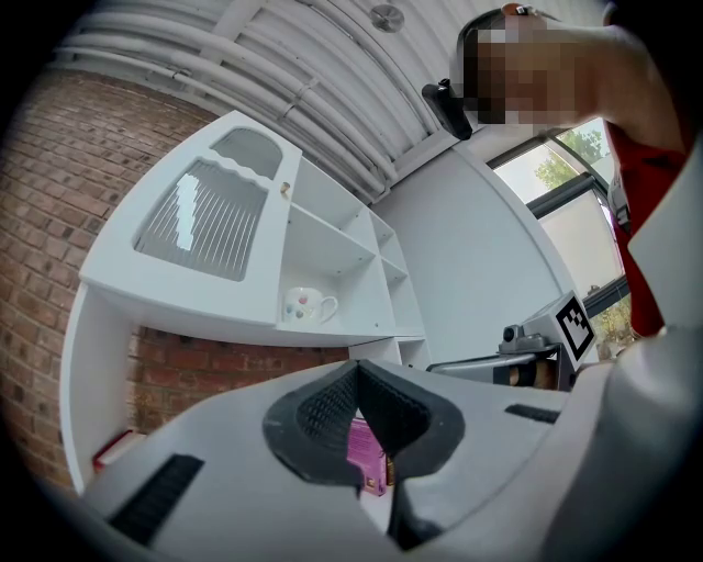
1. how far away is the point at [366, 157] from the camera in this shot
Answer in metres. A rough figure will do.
approximately 1.23 m
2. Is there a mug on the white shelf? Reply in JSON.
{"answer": "yes"}
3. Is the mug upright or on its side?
The mug is upright.
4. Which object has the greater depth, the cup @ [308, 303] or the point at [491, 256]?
the point at [491, 256]
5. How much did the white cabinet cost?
I can't tell the cabinet's price from the photo.
